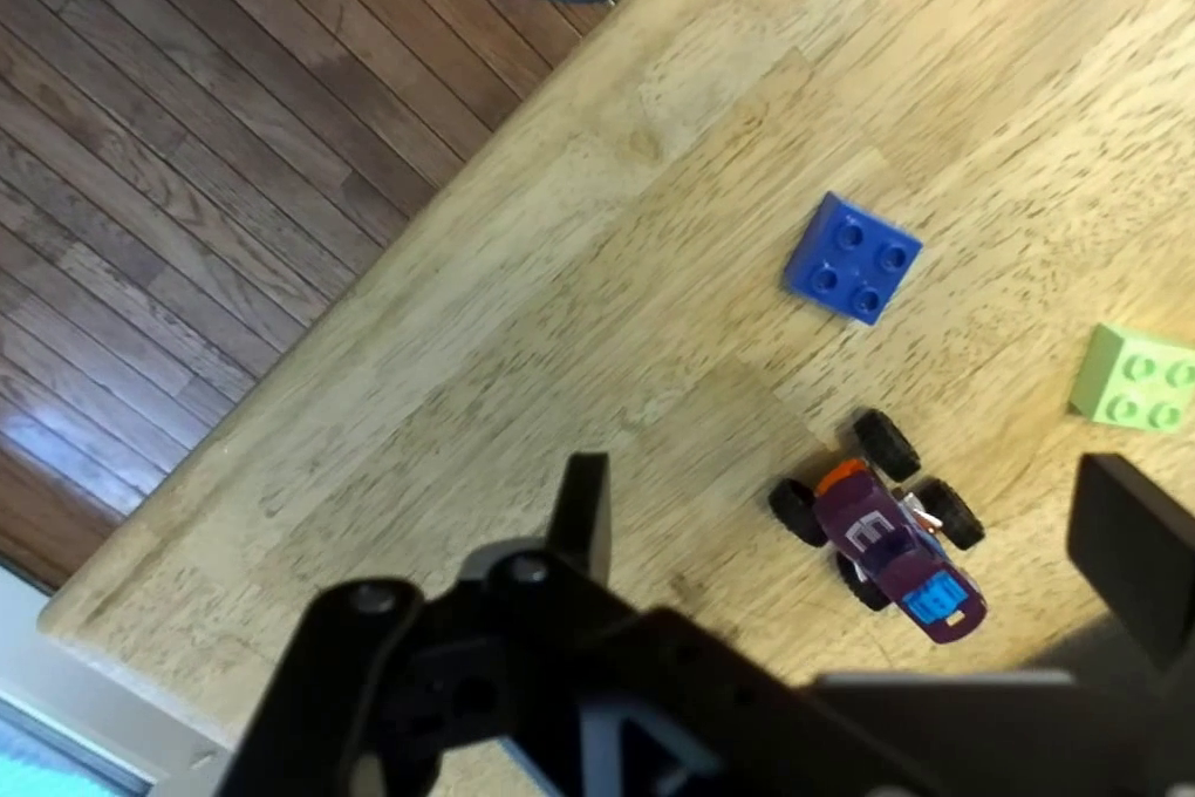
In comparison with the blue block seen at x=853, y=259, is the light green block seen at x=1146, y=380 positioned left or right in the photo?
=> Right.
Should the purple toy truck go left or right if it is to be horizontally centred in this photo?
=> Left.
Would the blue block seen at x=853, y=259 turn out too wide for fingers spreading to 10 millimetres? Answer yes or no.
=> Yes.
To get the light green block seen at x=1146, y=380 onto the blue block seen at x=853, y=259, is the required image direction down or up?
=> Up.
